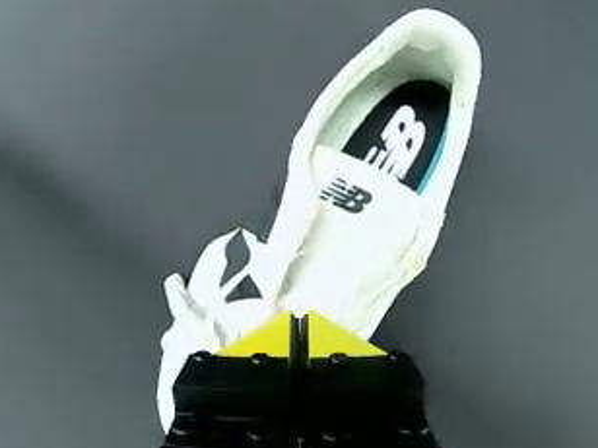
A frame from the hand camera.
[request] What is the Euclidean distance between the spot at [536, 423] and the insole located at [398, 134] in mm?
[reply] approximately 256 millimeters
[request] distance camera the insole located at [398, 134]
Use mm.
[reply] approximately 228 millimeters
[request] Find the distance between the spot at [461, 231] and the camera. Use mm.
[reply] approximately 266 millimeters
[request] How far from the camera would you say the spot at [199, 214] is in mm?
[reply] approximately 268 millimeters
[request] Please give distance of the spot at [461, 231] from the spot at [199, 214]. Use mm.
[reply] approximately 179 millimeters
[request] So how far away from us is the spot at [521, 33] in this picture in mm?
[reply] approximately 273 millimeters
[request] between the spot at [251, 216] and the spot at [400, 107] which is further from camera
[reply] the spot at [251, 216]
